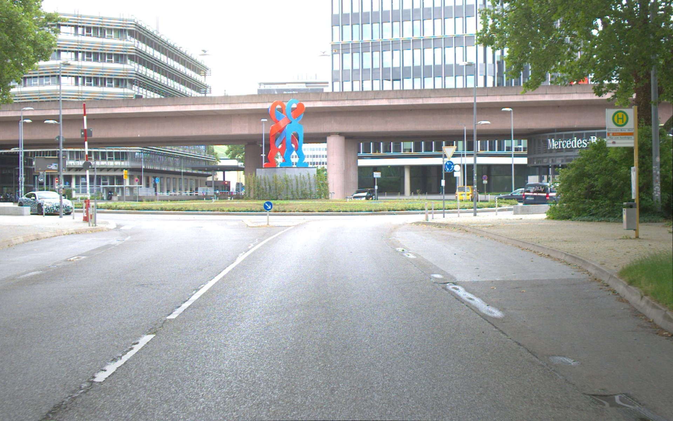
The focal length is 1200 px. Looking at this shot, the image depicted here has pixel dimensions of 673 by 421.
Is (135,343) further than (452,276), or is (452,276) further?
(452,276)

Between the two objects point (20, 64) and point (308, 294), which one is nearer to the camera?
point (308, 294)

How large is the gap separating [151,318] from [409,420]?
6.95 meters

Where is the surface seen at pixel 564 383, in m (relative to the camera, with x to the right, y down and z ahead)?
(1.91, 1.45, 9.95)

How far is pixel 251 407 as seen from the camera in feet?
27.9

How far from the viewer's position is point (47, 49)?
153 feet

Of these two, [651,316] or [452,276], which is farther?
[452,276]

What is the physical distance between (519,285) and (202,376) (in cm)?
1118

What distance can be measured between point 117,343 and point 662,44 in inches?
1426

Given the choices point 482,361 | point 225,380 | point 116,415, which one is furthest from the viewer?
point 482,361

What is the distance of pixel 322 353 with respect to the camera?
37.4 feet

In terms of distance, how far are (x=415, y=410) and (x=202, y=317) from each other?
6.19 meters

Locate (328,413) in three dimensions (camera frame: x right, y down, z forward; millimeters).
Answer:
(-40, 1422, 8289)

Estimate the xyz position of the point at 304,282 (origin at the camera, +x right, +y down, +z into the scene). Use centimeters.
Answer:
(-51, 128, 2030)

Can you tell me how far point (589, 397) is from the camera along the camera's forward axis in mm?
9311

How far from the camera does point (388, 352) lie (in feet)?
38.0

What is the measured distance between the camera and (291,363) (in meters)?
10.7

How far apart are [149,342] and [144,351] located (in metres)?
0.69

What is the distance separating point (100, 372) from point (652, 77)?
45814 mm

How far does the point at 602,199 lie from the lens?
53837 millimetres

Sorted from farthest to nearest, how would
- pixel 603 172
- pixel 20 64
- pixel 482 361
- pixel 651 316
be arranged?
pixel 603 172 > pixel 20 64 > pixel 651 316 > pixel 482 361

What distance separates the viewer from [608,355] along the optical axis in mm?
11481

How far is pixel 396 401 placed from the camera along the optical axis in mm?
8858
